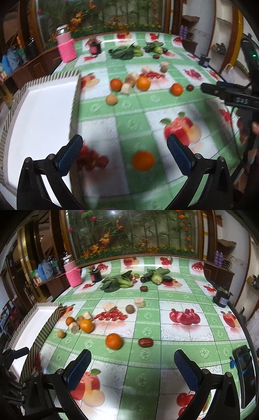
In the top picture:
Prompt: Give an estimate of the distance between the tan round fruit at column 111, row 99 and the red date at column 189, row 87.
Response: 0.219 metres

Prompt: For this image, determine the depth of the tan round fruit at column 111, row 99.
Response: 0.196 metres

Prompt: The red date at column 189, row 87 and the surface at column 162, row 28: which is further from the camera?
Response: The surface at column 162, row 28

Prompt: Say the depth of the surface at column 52, row 36.
Response: 0.781 metres

Prompt: I want to know how far the orange at column 143, row 161 is from the camera.
Response: 0.118 metres

